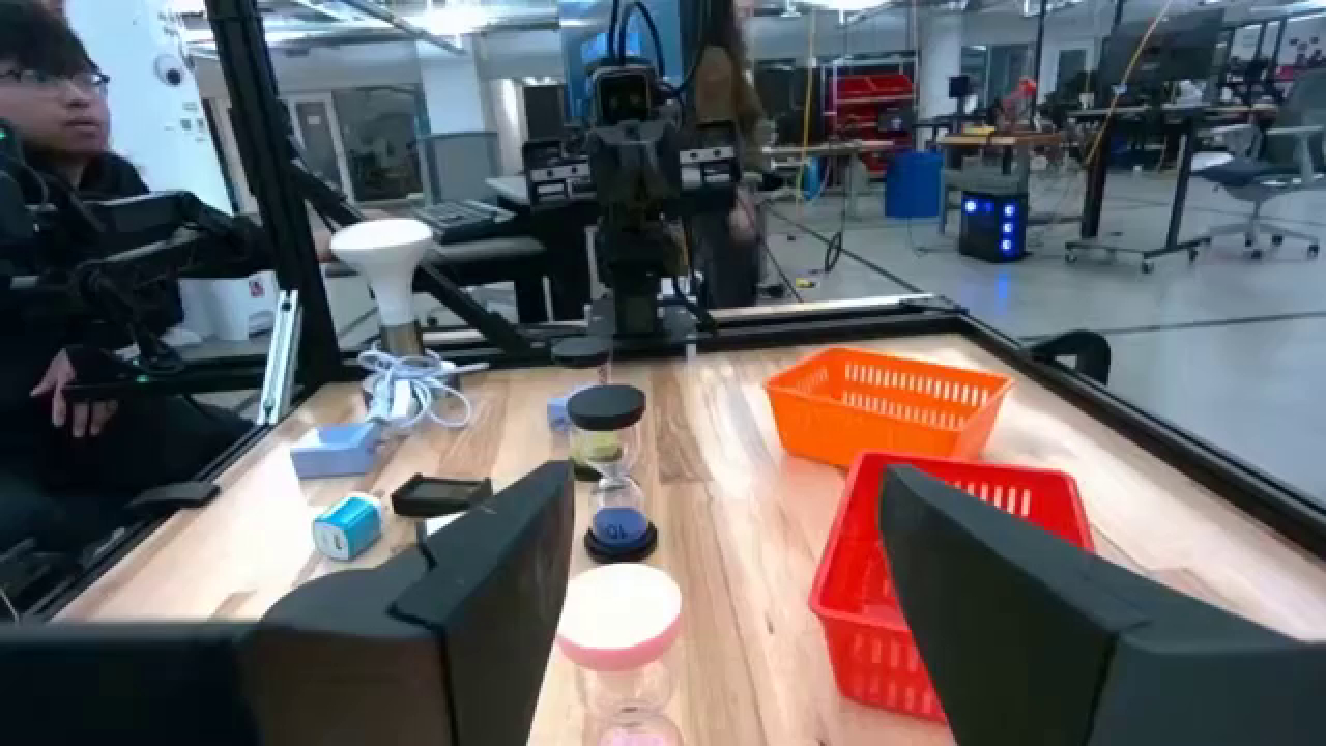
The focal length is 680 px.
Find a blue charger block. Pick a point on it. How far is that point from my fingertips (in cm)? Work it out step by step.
Where the fingertips would meet: at (729, 491), depth ≈ 10.9 cm
Blue charger block: at (334, 452), depth ≈ 53.1 cm
Forward = object depth - fingertip depth = 53.1 - 10.9 = 42.2 cm
Right of the fingertips ≈ -27.2 cm
Down from the fingertips ≈ 4.2 cm
Distance = sqrt(forward^2 + right^2 + down^2) = sqrt(42.2^2 + (-27.2)^2 + 4.2^2) = 50.4 cm
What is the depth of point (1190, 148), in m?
4.086
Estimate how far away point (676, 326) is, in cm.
77.5
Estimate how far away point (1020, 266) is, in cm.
448.1
